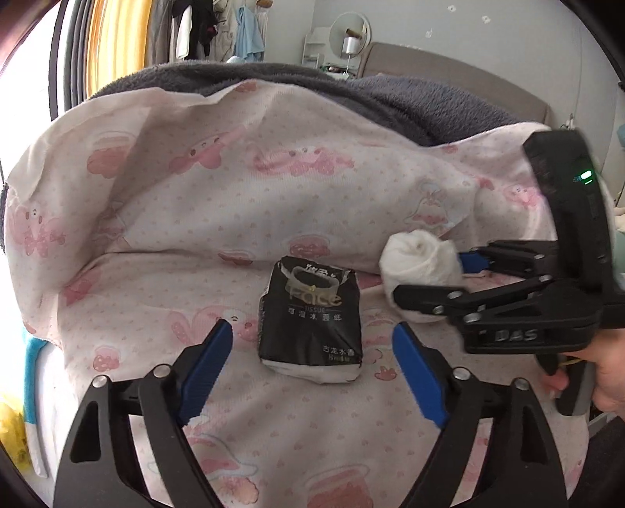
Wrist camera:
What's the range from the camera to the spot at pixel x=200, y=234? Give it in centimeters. I'd estimate 16.0cm.
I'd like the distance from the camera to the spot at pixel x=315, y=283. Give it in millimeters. It's roughly 140mm from the lens.
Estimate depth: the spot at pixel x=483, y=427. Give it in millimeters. 93mm or so.
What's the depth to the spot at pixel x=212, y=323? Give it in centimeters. Roughly 13.8cm from the viewpoint.
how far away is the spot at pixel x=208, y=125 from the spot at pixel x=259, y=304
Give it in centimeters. My estimate is 13.7cm.
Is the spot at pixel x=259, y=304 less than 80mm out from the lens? no
